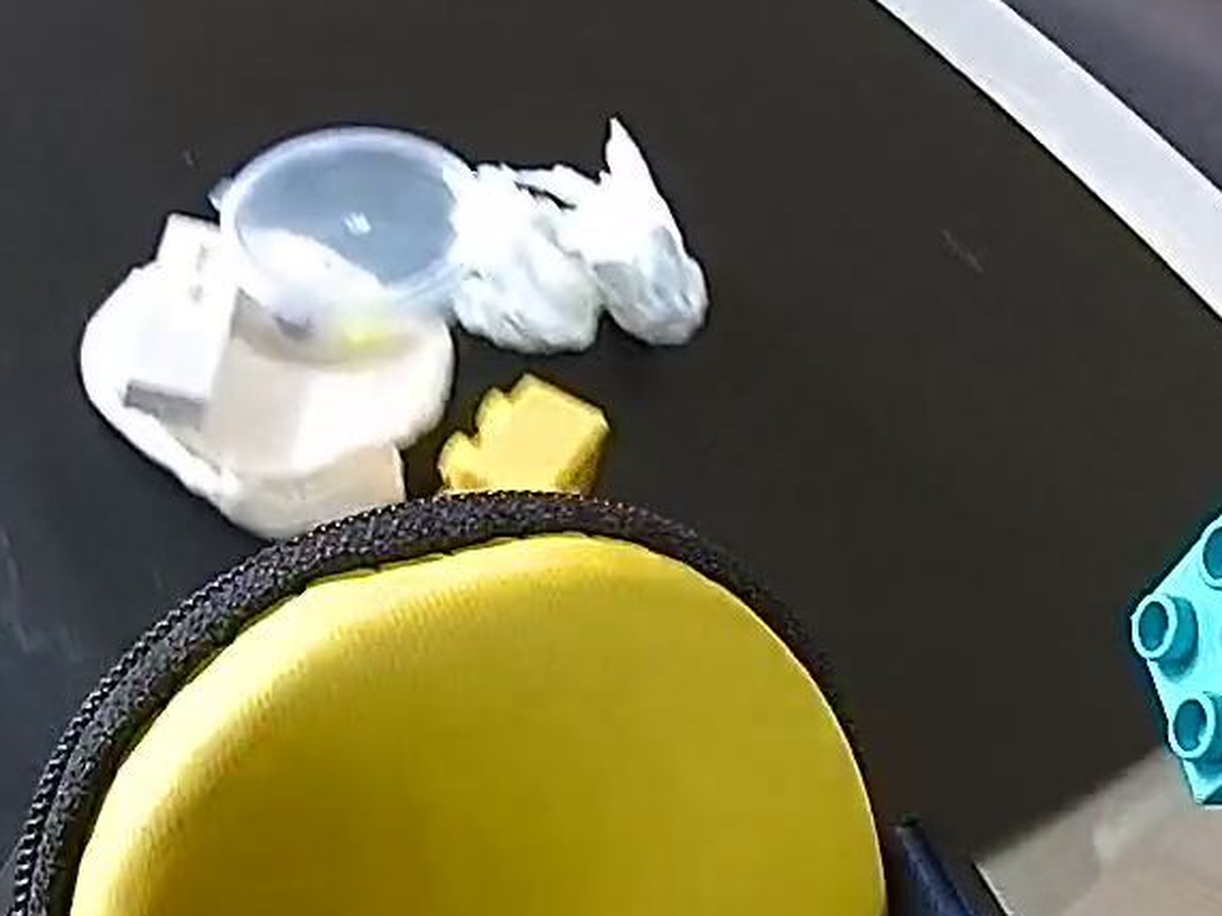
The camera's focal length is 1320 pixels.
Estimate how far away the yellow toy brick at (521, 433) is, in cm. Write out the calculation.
True size ≈ 3.0 cm
Edge pixels: (459, 432), (607, 435)
Apparent size = √((607 - 459)² + (435 - 432)²) = 148 px
Distance = focal length × true size / apparent size = 1320 × 3.0 / 148 = 26.8 cm
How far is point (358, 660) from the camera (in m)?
0.087
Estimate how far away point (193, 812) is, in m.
0.082
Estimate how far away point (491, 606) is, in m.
0.090
